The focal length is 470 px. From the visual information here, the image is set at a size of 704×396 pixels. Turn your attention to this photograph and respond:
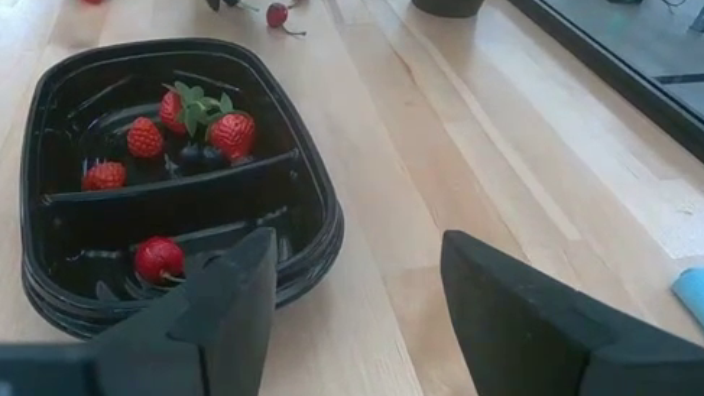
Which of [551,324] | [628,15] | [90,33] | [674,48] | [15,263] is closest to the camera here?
[551,324]

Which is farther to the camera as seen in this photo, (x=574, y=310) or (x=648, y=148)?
(x=648, y=148)

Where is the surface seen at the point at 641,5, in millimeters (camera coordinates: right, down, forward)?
(1725, -1158, 2936)

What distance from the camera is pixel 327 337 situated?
0.24 metres

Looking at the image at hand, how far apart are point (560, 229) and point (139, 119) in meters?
0.29

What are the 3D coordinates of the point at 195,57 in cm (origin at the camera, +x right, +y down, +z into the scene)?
(-11.6, -10.5, 34.0)

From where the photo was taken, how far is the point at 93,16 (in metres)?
0.46

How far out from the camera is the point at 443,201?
326 mm

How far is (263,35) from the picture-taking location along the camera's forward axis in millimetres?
474

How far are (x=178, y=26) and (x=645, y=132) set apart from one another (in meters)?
0.45

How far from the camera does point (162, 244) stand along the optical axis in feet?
0.80

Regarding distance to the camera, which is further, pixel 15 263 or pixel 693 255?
pixel 693 255

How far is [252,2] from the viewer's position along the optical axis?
1.739 ft

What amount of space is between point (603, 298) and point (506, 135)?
0.16 meters

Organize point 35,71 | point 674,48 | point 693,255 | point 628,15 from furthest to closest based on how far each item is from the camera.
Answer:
point 628,15 → point 674,48 → point 35,71 → point 693,255

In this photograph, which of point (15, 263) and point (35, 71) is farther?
point (35, 71)

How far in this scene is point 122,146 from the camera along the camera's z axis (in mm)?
311

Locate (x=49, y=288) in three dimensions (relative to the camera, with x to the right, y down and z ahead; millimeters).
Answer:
(-129, 39, 193)

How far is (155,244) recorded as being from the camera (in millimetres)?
244

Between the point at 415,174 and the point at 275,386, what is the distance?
0.18 metres

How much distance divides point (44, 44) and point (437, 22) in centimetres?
40.8

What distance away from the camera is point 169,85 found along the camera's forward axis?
34.2 centimetres
